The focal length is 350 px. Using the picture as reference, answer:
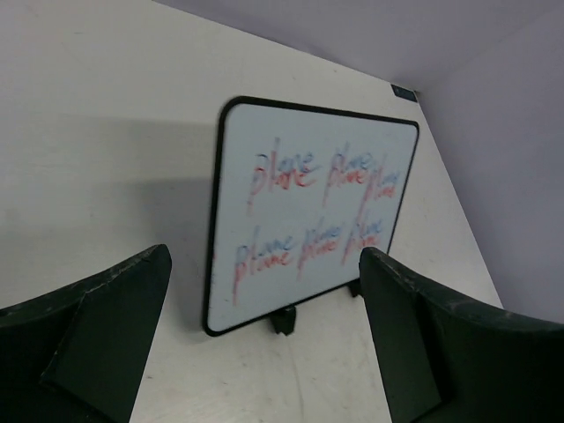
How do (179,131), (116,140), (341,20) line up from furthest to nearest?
(341,20) → (179,131) → (116,140)

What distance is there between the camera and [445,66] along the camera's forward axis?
2.659 ft

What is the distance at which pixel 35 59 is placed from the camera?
1.067 ft

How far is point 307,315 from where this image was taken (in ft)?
1.372

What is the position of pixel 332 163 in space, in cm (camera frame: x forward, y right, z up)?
(34.6, 5.7, 5.1)

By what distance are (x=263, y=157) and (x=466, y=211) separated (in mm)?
732

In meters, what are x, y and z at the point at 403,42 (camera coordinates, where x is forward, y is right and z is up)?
(0.680, 0.253, 0.341)

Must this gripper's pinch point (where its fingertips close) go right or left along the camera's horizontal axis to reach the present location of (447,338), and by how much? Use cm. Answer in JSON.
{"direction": "right", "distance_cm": 4.2}

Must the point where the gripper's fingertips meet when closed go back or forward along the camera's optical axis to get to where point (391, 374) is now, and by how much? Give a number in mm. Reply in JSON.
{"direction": "back", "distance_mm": 41}

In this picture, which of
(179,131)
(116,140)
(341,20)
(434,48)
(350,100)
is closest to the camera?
(116,140)

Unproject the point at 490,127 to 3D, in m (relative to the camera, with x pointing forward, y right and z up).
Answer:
(0.789, 0.496, 0.202)

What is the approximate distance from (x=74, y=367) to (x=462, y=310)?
9.2cm

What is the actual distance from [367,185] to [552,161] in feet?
1.858

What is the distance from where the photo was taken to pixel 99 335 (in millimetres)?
94

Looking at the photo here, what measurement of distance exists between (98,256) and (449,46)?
2.594ft

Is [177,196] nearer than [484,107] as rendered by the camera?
Yes

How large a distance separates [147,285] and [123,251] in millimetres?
208

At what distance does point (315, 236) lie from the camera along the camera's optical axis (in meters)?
0.368

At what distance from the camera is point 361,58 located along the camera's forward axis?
2.282 feet

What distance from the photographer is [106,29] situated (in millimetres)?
383

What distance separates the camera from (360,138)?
36.4 cm

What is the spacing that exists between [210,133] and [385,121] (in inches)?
8.15

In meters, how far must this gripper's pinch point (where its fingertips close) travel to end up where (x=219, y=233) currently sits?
0.137

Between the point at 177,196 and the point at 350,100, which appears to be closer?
the point at 177,196

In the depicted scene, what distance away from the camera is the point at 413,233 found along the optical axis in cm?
63.3

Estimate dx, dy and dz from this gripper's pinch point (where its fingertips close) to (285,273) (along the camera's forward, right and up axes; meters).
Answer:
(0.204, 0.015, -0.043)

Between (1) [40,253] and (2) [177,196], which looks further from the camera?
(2) [177,196]
